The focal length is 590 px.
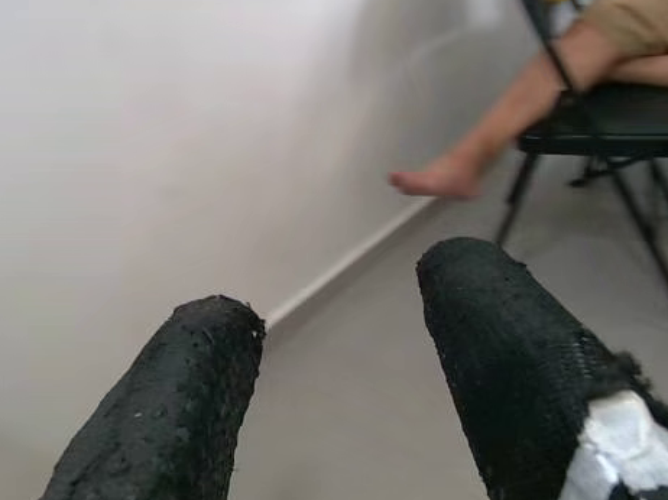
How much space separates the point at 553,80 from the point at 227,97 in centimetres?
56.8

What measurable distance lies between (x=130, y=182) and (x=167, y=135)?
0.09 metres

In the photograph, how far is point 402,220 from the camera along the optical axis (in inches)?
54.93

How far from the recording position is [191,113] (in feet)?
2.82

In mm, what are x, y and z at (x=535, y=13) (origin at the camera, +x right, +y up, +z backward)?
(319, 375, -954)

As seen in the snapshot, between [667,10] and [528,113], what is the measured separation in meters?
0.35

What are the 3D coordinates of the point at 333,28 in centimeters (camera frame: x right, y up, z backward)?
(-0.2, 37.6, -100.8)

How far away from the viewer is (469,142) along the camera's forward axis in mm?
1058

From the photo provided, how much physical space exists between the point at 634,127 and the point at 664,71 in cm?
18.1

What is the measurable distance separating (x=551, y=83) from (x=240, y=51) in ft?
1.78

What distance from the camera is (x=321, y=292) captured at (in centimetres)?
123.8

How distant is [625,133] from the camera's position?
101.2 centimetres

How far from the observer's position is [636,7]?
1.09m

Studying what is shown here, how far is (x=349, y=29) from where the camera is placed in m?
1.04

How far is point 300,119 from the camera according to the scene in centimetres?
101.7

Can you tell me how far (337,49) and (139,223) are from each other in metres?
0.46

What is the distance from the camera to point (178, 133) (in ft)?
2.80

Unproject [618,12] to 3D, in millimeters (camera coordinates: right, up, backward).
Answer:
(508, 426, -1081)
